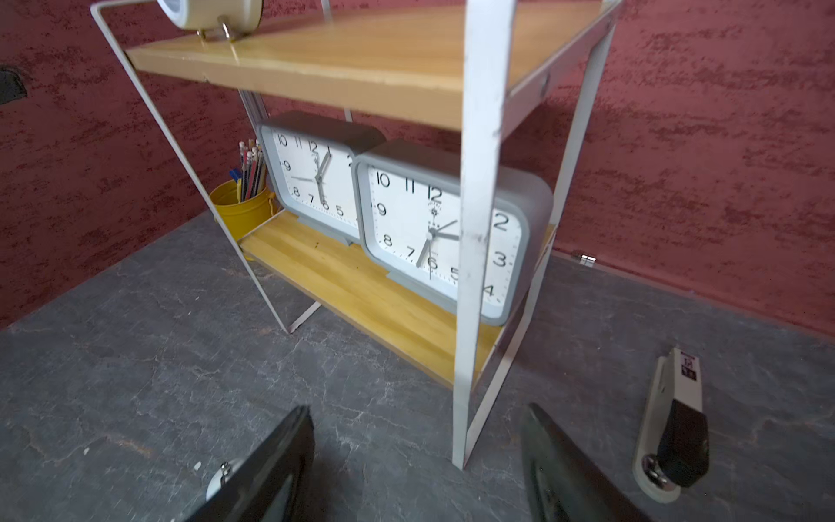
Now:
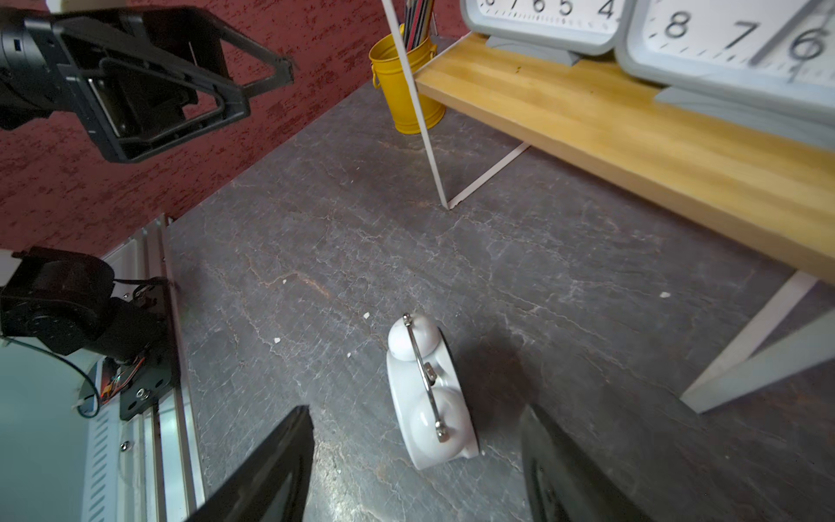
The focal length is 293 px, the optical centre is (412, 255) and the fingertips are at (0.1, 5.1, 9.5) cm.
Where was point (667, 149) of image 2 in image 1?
[388, 313]
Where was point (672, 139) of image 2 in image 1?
[391, 305]
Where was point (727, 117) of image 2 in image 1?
[415, 291]
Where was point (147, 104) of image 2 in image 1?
out of view
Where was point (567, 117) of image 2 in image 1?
[342, 288]
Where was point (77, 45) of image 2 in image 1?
out of view
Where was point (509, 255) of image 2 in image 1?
[340, 369]
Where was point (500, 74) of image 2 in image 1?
[304, 247]
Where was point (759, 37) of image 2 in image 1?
[417, 255]
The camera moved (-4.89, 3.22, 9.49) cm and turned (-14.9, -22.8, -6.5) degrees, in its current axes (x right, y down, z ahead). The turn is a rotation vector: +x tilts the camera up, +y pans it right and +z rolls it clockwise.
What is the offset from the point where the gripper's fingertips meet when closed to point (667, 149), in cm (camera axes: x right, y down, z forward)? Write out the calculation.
Match in image 1: (388, 313)
Lens distortion: small
With the camera's turn undone = (388, 313) rotated by (14.9, 22.8, 6.5) degrees = (505, 240)
Shift in x = 505 - 667 = -162 px
Pixels from centre = 505 - 412 = 93 px
Depth = (focal length * move right - pixels from centre * move ahead) / shift = (293 * (-4.89) - 93 * 9.49) / (-162) = (-1432.77 - 882.57) / (-162) = -2315.34 / (-162) = 14.3 cm
Right of the camera ≈ 12.5 cm
Down from the camera ≈ -4.8 cm
Offset = (right, down, depth) - fingertips = (12.5, -4.8, 14.3) - (0.1, 5.1, 9.5) = (12.4, -9.9, 4.8) cm
Between the fingers? no
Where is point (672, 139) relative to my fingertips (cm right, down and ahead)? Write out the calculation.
Match in image 1: (391, 305)
Lens distortion: small
With the camera's turn undone = (391, 305) rotated by (14.9, 22.8, 6.5) degrees = (510, 232)
Shift in x = 510 - 672 = -162 px
Pixels from centre = 510 - 412 = 98 px
Depth = (focal length * move right - pixels from centre * move ahead) / shift = (293 * (-4.89) - 98 * 9.49) / (-162) = (-1432.77 - 930.02) / (-162) = -2362.79 / (-162) = 14.6 cm
Right of the camera ≈ 13.0 cm
Down from the camera ≈ -5.4 cm
Offset = (right, down, depth) - fingertips = (13.0, -5.4, 14.6) - (0.1, 5.1, 9.5) = (12.9, -10.5, 5.1) cm
Between the fingers? no
